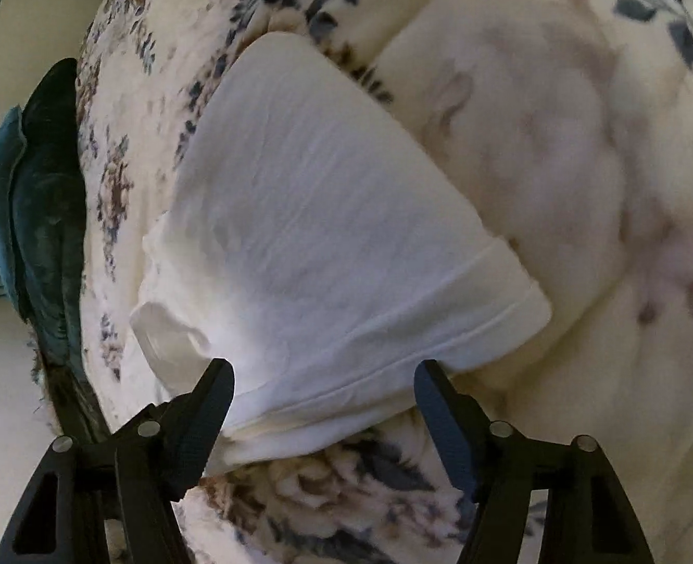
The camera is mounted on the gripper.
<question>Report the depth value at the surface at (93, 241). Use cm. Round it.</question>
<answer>That's 53 centimeters.</answer>
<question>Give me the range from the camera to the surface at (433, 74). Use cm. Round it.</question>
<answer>The depth is 12 centimeters.</answer>
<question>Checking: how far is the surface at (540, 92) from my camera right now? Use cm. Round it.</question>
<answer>The camera is 10 centimeters from the surface at (540, 92).</answer>
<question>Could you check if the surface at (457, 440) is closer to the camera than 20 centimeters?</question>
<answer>Yes</answer>
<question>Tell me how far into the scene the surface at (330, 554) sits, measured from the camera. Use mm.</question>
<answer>198 millimeters from the camera.</answer>
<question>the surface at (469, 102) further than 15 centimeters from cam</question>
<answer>No</answer>
